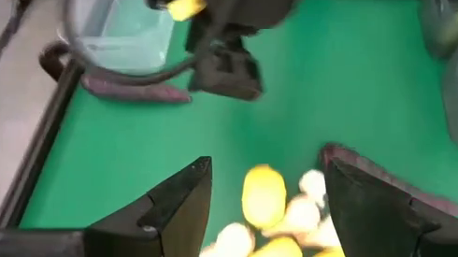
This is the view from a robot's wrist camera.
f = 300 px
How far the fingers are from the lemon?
24.0 centimetres
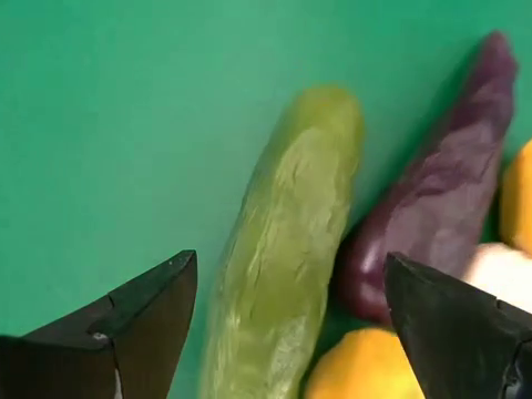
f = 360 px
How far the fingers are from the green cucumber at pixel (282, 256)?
1.4 centimetres
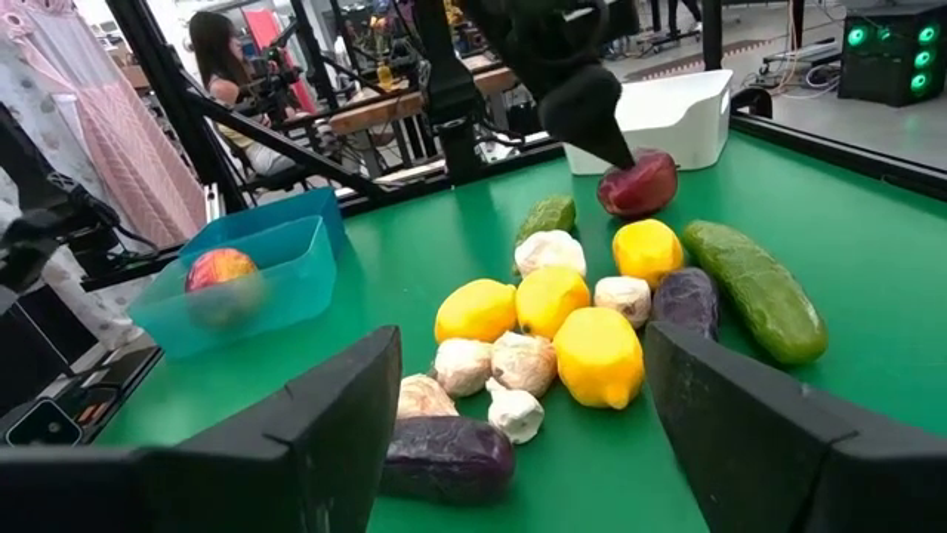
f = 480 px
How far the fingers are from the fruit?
41.1 centimetres
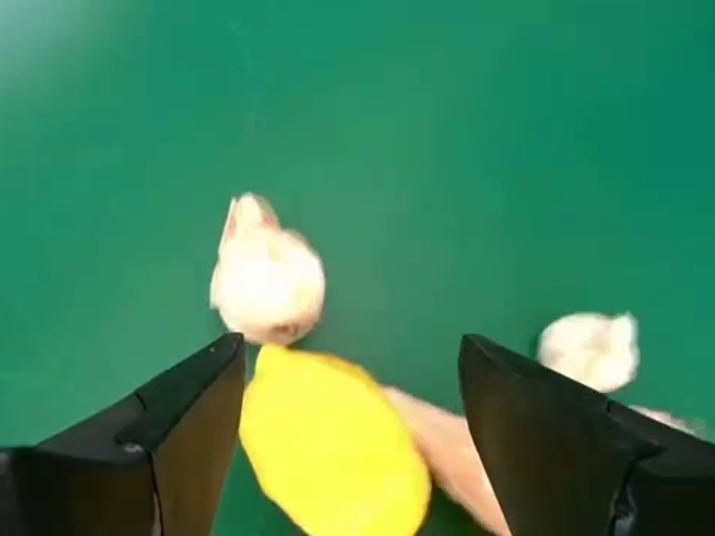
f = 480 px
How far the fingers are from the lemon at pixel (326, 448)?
4.5 centimetres
